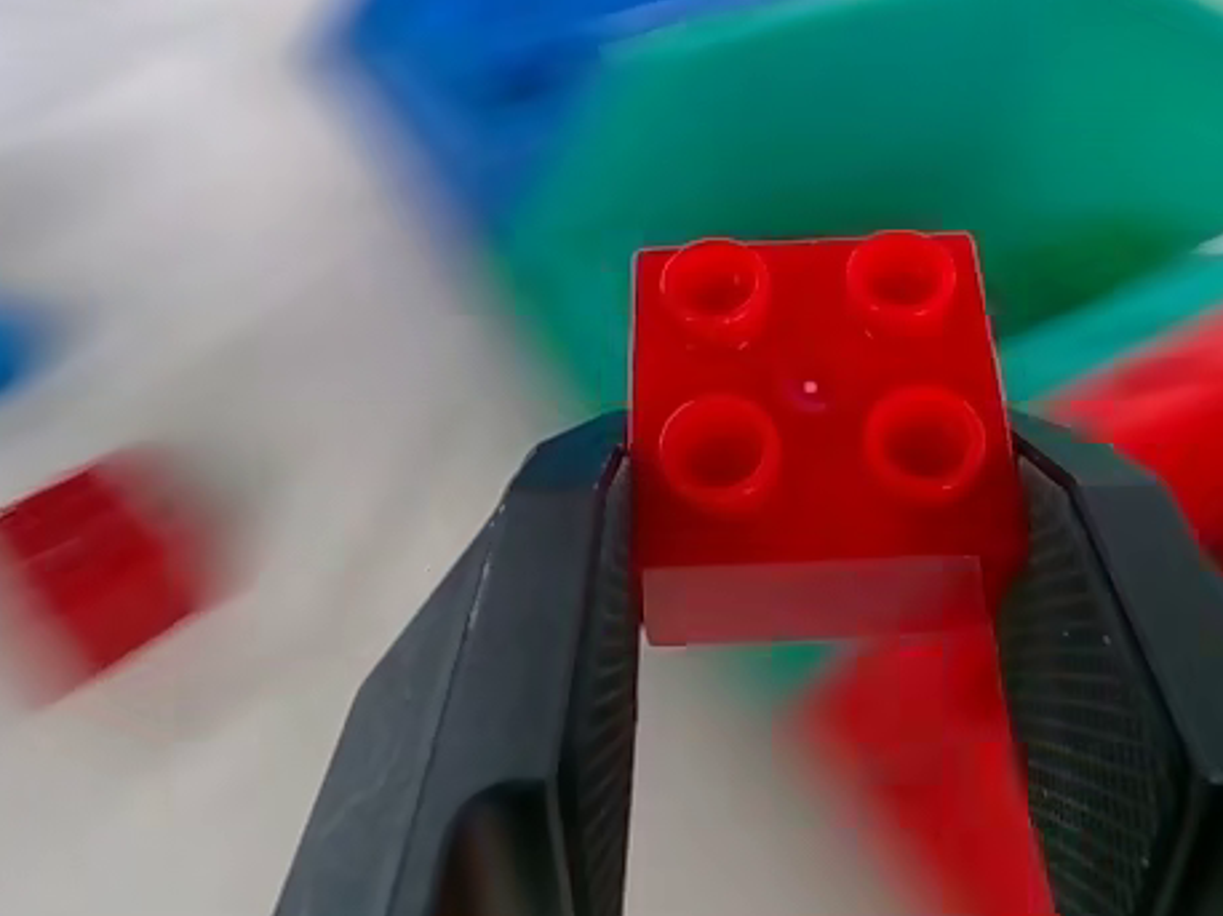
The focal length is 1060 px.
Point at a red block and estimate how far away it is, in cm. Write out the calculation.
Position in the image: (829, 423)
Endpoints: (816, 239), (832, 640)
Apparent size = √((832 - 816)² + (640 - 239)²) = 401 px
Actual size ≈ 3.6 cm
Distance from the camera = focal length · actual size / apparent size = 1060 · 3.6 / 401 = 9.5 cm
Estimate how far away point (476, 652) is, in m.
0.063
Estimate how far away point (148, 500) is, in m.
0.203
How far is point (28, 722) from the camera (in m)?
0.196
